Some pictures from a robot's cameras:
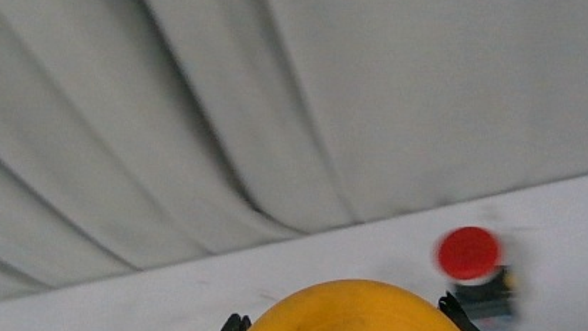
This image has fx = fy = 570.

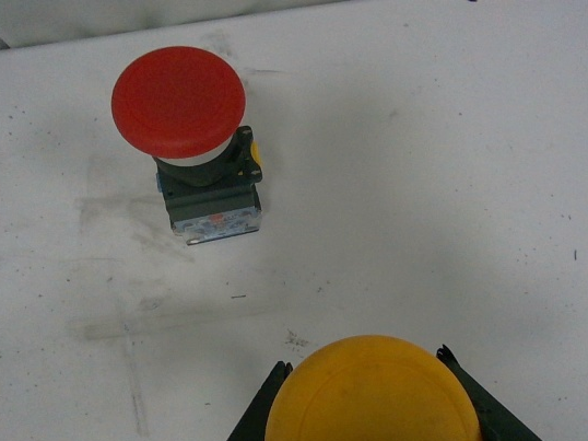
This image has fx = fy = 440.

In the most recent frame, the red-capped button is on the left.
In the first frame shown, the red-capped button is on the right.
